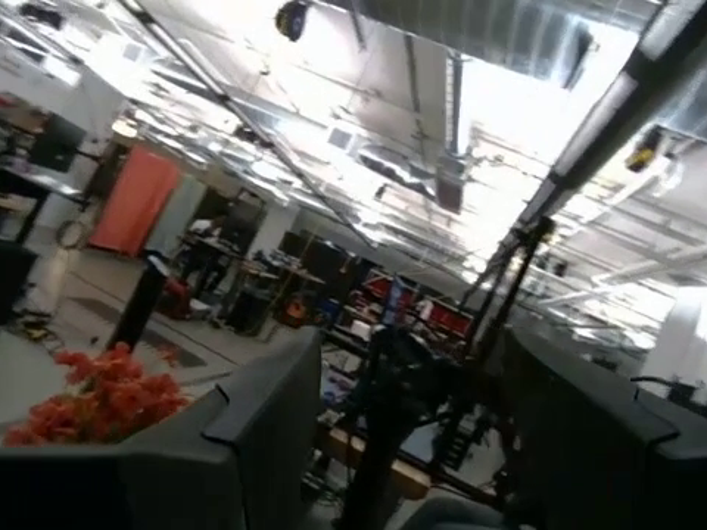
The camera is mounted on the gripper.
Operator: Depth estimate for the point at (445,234), please. Give it in cm. Answer in a sentence.
Robot: The z-distance from the camera to the point at (445,234) is 572 cm.
Operator: Depth estimate for the point at (5,184), please. Give it in cm. Answer in a sentence.
Robot: The z-distance from the camera to the point at (5,184) is 347 cm.
Operator: Depth estimate for the point at (589,86), please. Give it in cm. Answer in a sentence.
Robot: The z-distance from the camera to the point at (589,86) is 216 cm.
Operator: Depth estimate for the point at (155,167), please. Give it in cm. Answer in a sentence.
Robot: The z-distance from the camera to the point at (155,167) is 570 cm.
Operator: Depth estimate for the point at (423,72), please. Give it in cm. Answer in a sentence.
Robot: The z-distance from the camera to the point at (423,72) is 367 cm.
Operator: Depth estimate for the point at (24,280), please. Give it in cm. Answer in a sentence.
Robot: The z-distance from the camera to the point at (24,280) is 335 cm.
Operator: Give me the range from the camera to the point at (357,206). Give it in cm. Answer in a sentence.
Robot: The point at (357,206) sits 583 cm from the camera.
